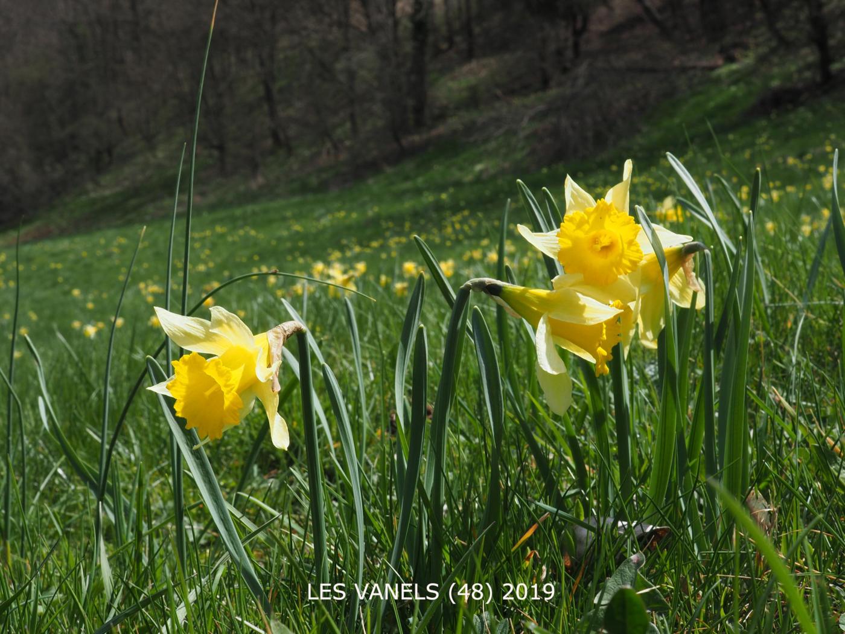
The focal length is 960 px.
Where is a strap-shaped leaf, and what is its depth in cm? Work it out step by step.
Location: (210, 491)
Endpoints: (147, 357), (268, 613)
Span in the image = sqrt((268 - 147)**2 + (613 - 357)**2) = 283 px
Actual span ~ 9.5 cm
Depth = focal length * actual span / span in the image = 960 * 9.5 / 283 = 32.2 cm
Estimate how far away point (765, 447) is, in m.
0.360
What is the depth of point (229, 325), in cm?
30.8
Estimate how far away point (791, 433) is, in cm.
38.4
